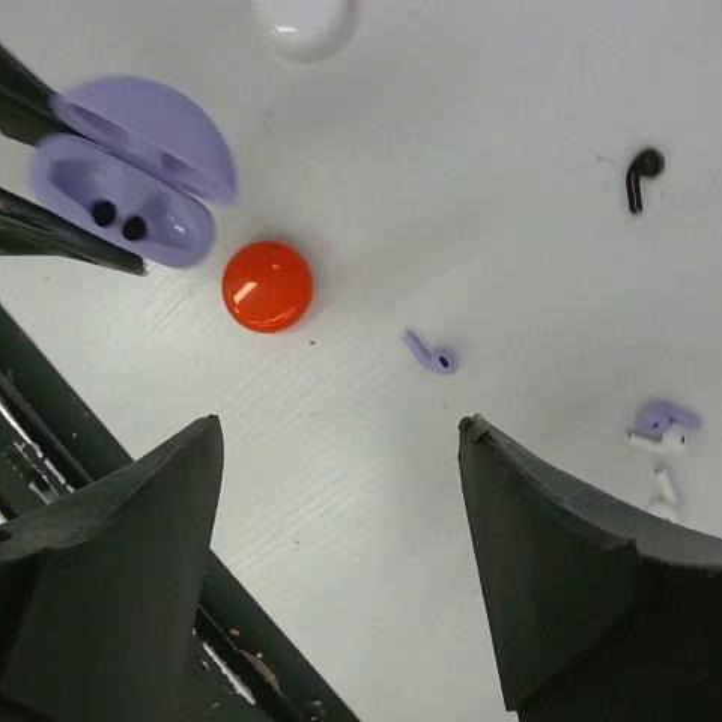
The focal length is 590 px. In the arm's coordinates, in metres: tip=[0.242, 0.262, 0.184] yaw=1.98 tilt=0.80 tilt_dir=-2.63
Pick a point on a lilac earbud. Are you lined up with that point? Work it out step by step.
Lilac earbud: at (439, 360)
Going straight down, the gripper lands at: (375, 364)
Offset right in the image ≈ 0.035 m
Offset up in the image ≈ 0.003 m
Image right, in the arm's axes = (cos(yaw), sin(yaw)) = (cos(1.98), sin(1.98)) = (-0.398, 0.917)
Image up, in the arm's axes = (-sin(yaw), cos(yaw)) = (-0.917, -0.398)
Move = offset right × image right + offset up × image up = 0.035 × (-0.398, 0.917) + 0.003 × (-0.917, -0.398) = (-0.017, 0.031) m
Target = tip + move = (0.242, 0.262) + (-0.017, 0.031) = (0.225, 0.293) m
Distance to move = √((-0.017)² + 0.031²) = 0.035 m
Lined up (within 0.02 m)? 0.035 ≥ 0.02, so no
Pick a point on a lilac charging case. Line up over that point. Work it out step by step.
Lilac charging case: at (152, 157)
Going straight down, the gripper lands at: (375, 364)
Offset right in the image ≈ -0.046 m
Offset up in the image ≈ 0.068 m
Image right, in the arm's axes = (cos(yaw), sin(yaw)) = (cos(1.98), sin(1.98)) = (-0.398, 0.917)
Image up, in the arm's axes = (-sin(yaw), cos(yaw)) = (-0.917, -0.398)
Move = offset right × image right + offset up × image up = -0.046 × (-0.398, 0.917) + 0.068 × (-0.917, -0.398) = (-0.044, -0.069) m
Target = tip + move = (0.242, 0.262) + (-0.044, -0.069) = (0.198, 0.193) m
Distance to move = √((-0.044)² + (-0.069)²) = 0.082 m
Already lined up (within 0.02 m)? 0.082 ≥ 0.02, so no
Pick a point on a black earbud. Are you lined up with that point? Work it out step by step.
Black earbud: at (650, 161)
Going straight down, the gripper lands at: (375, 364)
Offset right in the image ≈ 0.138 m
Offset up in the image ≈ 0.105 m
Image right, in the arm's axes = (cos(yaw), sin(yaw)) = (cos(1.98), sin(1.98)) = (-0.398, 0.917)
Image up, in the arm's axes = (-sin(yaw), cos(yaw)) = (-0.917, -0.398)
Move = offset right × image right + offset up × image up = 0.138 × (-0.398, 0.917) + 0.105 × (-0.917, -0.398) = (-0.151, 0.085) m
Target = tip + move = (0.242, 0.262) + (-0.151, 0.085) = (0.091, 0.347) m
Distance to move = √((-0.151)² + 0.085²) = 0.173 m
Lined up (within 0.02 m)? 0.173 ≥ 0.02, so no
